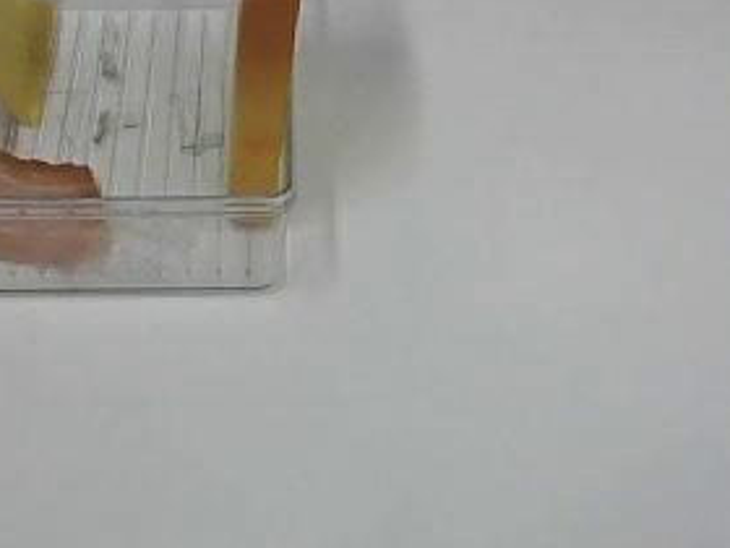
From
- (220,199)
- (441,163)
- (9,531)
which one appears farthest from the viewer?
(441,163)

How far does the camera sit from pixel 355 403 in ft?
1.436

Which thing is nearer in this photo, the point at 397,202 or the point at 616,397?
the point at 616,397

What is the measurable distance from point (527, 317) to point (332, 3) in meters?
0.200

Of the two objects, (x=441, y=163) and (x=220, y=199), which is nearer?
(x=220, y=199)

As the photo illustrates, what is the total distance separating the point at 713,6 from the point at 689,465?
0.835 ft

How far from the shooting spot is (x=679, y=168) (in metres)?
0.525

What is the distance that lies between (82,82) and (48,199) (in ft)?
0.410

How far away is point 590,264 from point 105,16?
24.6 cm

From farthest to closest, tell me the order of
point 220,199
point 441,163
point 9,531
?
point 441,163
point 220,199
point 9,531

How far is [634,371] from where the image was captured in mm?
452

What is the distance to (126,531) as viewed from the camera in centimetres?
39.9

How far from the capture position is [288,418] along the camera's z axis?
1.418 feet

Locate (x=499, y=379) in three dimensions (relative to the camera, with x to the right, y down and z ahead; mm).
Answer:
(46, 36, 447)

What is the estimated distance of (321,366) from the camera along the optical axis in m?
0.449

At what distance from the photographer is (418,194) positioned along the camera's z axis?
1.674ft

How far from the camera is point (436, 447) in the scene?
1.397 ft

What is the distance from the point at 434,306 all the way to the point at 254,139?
8.7 centimetres

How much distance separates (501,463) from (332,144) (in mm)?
165

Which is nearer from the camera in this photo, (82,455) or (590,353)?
(82,455)

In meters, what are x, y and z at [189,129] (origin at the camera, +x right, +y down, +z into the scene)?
(-0.072, -0.059, 0.532)

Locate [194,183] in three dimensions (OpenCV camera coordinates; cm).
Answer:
(-6.7, -3.5, 51.0)

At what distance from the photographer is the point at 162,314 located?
18.20 inches
